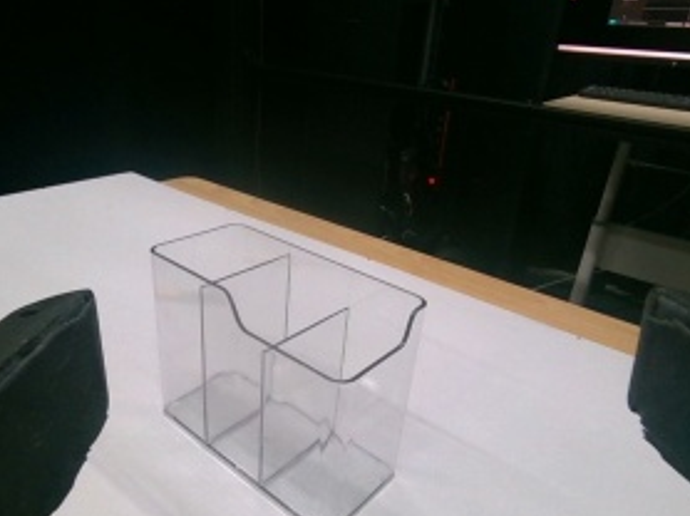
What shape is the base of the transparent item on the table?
Roughly rectangular

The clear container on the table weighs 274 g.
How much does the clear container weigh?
The clear container weighs 274 g.

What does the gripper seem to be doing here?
Approaching a clear container, perhaps to grasp it

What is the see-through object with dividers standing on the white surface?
It is a clear plastic organizer with compartments.

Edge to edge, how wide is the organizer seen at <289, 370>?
13.1 cm

